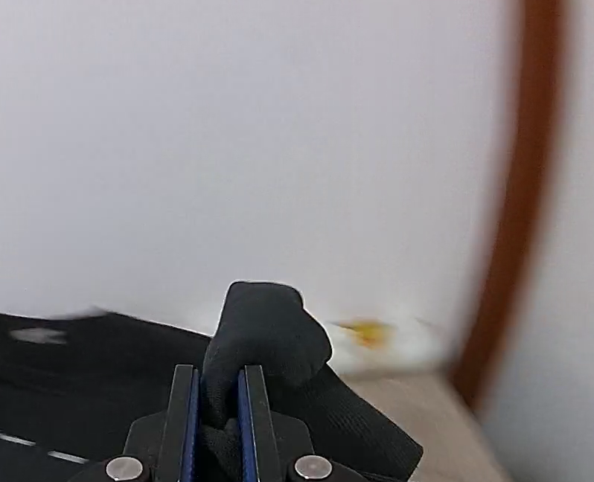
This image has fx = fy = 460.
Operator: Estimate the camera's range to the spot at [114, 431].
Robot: 0.389 metres.
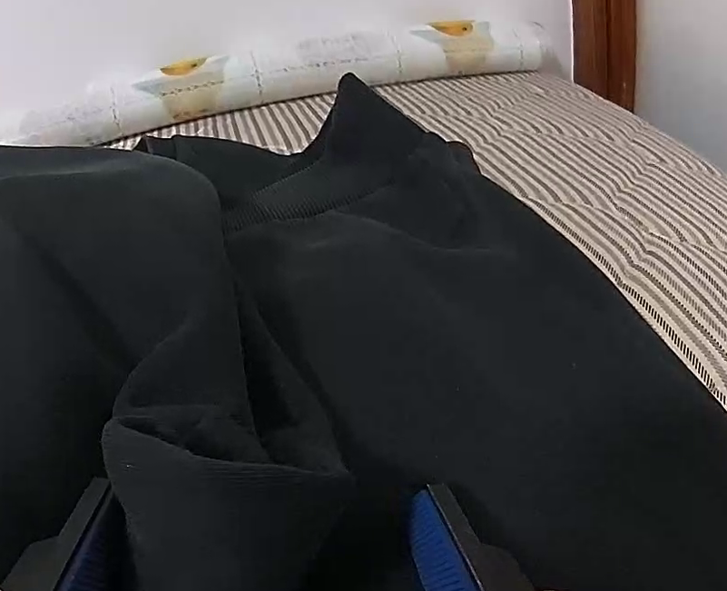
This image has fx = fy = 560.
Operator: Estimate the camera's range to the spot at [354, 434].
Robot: 0.133 metres.
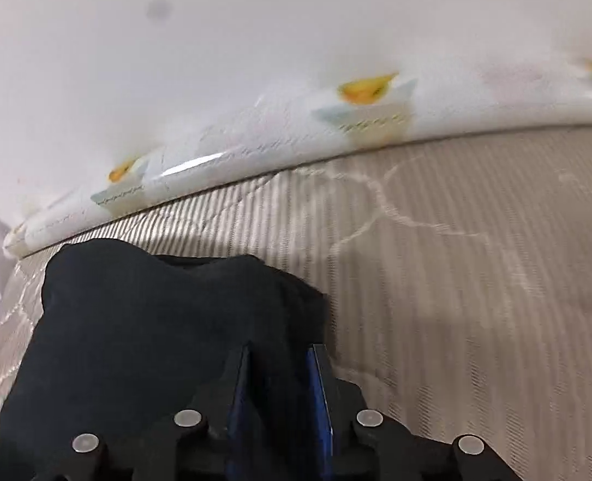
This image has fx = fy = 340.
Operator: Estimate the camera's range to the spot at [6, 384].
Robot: 0.257 metres.
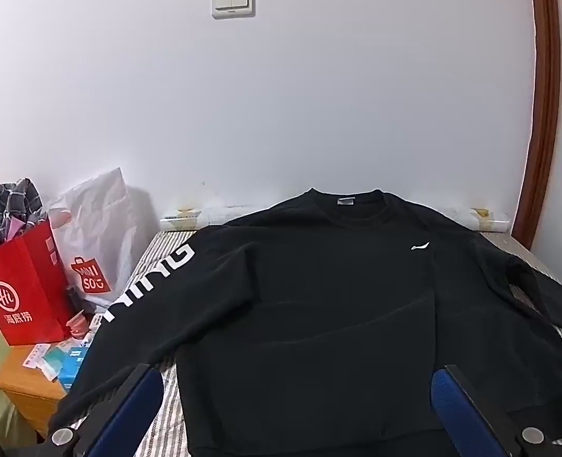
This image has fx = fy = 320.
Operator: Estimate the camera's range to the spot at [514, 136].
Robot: 0.669 metres.
